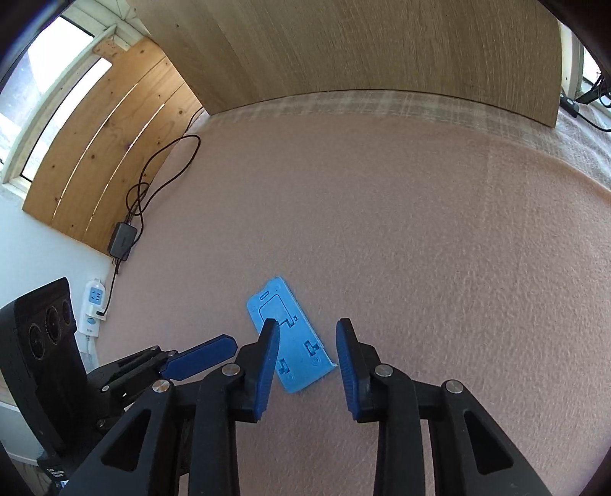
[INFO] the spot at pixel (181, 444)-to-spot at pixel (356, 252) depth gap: 10.4 centimeters
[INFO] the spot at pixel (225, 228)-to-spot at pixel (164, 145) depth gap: 17.6 centimeters
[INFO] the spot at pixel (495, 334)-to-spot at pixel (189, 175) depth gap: 21.8 centimeters
